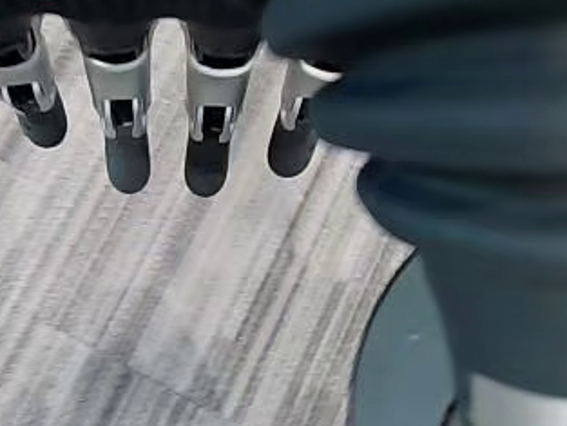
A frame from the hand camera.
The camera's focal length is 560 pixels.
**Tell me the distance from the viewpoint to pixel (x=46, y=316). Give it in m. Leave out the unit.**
0.547

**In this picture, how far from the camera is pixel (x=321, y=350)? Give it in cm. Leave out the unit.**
65.3

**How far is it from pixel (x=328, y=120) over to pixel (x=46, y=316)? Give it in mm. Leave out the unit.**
535

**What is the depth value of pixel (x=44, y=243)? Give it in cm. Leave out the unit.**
56.3

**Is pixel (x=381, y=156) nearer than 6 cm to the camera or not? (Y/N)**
N

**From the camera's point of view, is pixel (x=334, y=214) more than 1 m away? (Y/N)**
N

